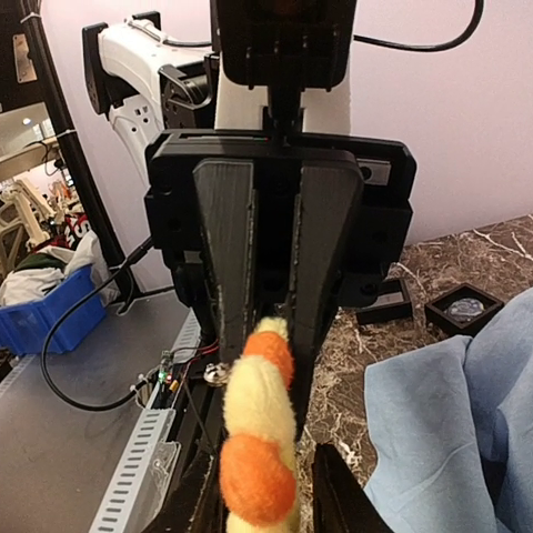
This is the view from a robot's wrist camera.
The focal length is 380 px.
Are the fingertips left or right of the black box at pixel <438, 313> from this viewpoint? left
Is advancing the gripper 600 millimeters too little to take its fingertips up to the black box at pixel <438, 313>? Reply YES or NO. NO
